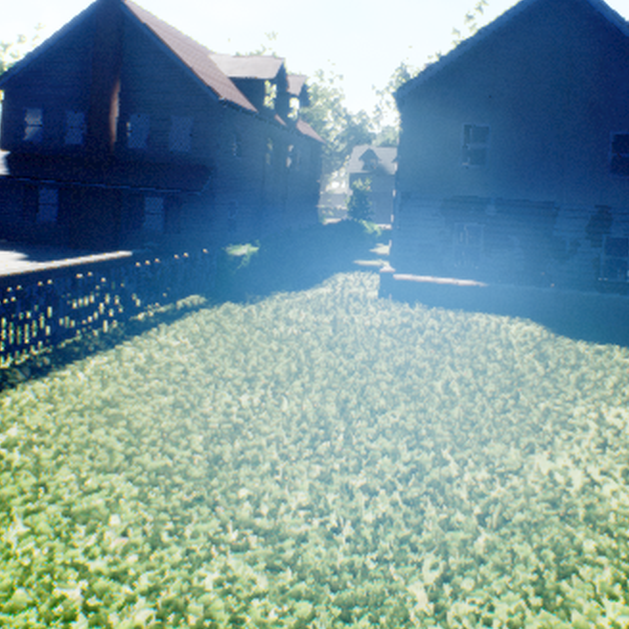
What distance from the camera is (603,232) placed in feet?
65.1

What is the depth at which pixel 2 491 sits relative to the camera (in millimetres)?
7044

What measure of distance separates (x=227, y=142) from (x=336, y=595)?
24190 mm

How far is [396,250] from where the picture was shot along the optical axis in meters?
21.6

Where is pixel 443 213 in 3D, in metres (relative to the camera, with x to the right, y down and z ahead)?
(4.58, -3.59, 20.95)

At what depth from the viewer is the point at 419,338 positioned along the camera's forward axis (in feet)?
47.1

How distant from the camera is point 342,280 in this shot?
23104 mm

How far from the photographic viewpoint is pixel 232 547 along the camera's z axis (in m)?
6.20

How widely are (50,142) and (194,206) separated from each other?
734cm

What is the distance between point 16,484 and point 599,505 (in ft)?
20.6

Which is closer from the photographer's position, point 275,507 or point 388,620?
point 388,620

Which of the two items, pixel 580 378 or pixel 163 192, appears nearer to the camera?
pixel 580 378

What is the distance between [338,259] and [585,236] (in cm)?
1284

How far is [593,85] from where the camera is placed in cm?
1896

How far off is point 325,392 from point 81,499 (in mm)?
4352

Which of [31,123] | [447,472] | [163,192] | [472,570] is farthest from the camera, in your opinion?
[31,123]

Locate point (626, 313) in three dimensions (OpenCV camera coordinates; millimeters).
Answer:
(9313, -77, 17802)

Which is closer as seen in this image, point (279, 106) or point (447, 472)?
point (447, 472)

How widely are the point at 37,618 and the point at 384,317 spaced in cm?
1269

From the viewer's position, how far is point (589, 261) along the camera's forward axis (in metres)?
20.1

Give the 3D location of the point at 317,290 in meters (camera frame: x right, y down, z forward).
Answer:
(0.16, -0.94, 20.89)

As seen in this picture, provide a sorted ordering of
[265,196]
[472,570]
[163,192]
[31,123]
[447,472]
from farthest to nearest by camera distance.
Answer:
[265,196] → [31,123] → [163,192] → [447,472] → [472,570]

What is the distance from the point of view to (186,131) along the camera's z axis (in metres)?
32.4
